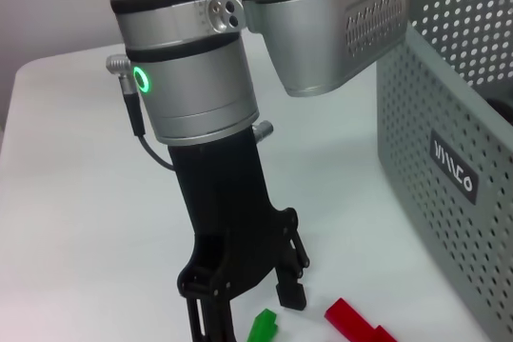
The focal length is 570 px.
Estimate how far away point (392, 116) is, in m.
0.436
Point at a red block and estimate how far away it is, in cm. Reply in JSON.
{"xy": [373, 341], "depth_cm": 37.2}
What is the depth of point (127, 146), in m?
0.556
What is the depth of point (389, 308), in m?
0.399
